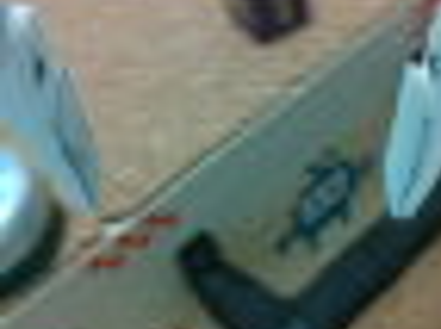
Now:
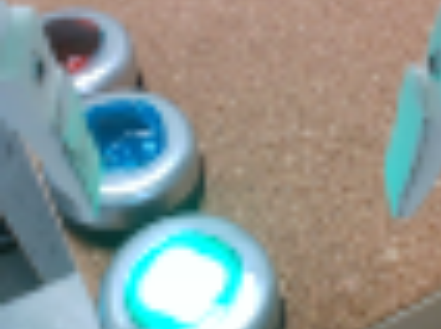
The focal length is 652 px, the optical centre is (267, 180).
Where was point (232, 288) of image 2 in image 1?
out of view
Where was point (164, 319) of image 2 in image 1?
out of view
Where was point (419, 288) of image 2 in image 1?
[186, 161]
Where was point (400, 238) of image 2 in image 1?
[166, 128]
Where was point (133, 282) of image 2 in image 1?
out of view
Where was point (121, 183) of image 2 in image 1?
out of view
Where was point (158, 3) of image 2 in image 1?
out of view
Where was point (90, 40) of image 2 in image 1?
out of view
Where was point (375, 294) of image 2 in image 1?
[148, 176]
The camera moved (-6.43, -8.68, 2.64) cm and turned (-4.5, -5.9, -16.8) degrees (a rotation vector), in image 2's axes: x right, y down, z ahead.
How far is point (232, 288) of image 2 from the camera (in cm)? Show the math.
In image 1: out of view, so can't triangulate
Depth ≈ 24.3 cm
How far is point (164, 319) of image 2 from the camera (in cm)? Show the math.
In image 1: out of view, so can't triangulate
Depth ≈ 23.5 cm
